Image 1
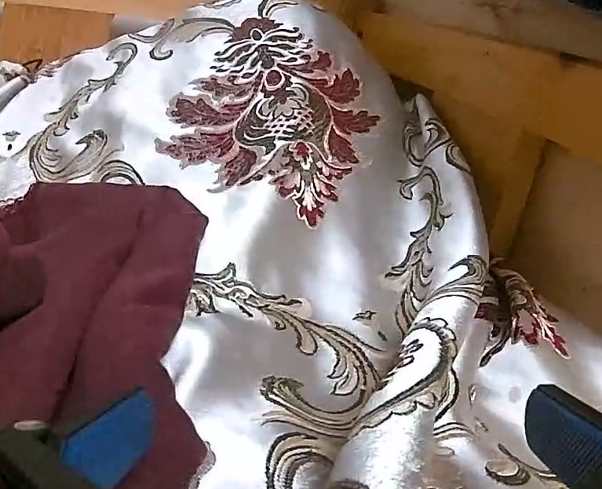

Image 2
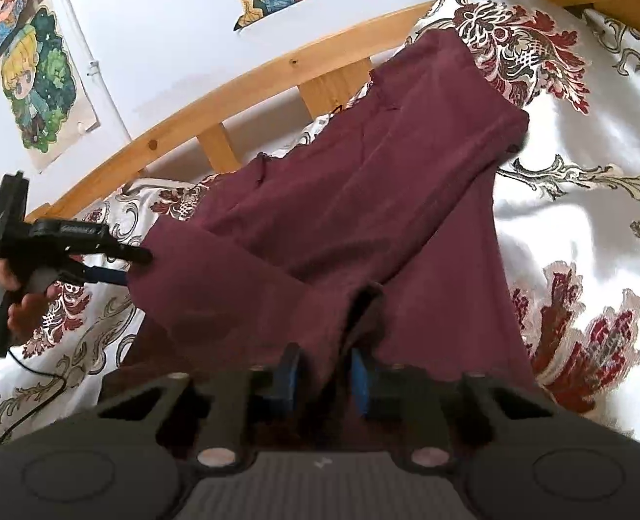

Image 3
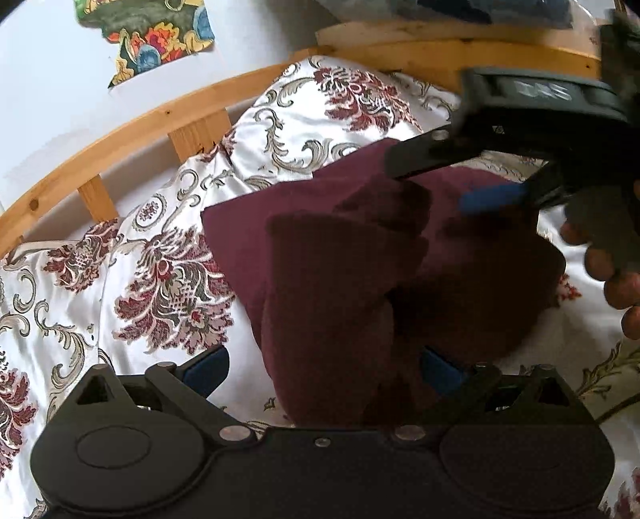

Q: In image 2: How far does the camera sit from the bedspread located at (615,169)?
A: 0.170m.
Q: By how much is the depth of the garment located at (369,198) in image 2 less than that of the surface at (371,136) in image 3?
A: 0.079m.
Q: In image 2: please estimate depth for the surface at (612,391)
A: 0.086m.
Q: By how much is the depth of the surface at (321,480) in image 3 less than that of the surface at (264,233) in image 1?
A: 0.276m.
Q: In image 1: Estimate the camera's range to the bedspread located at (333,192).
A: 0.372m.
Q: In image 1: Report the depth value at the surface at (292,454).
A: 0.180m.
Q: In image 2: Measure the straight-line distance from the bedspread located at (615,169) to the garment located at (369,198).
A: 0.187m.
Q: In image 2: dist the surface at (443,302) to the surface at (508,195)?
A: 0.087m.
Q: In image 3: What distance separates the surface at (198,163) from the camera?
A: 0.439m.
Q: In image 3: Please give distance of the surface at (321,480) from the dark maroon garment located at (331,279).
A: 0.102m.
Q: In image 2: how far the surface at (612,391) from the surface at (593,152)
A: 0.175m.
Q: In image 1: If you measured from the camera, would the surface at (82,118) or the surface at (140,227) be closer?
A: The surface at (140,227).
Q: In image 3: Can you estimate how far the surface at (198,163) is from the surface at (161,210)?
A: 0.106m.
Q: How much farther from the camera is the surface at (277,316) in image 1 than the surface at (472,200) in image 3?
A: 0.076m.
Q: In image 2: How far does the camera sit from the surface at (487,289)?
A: 0.160m.
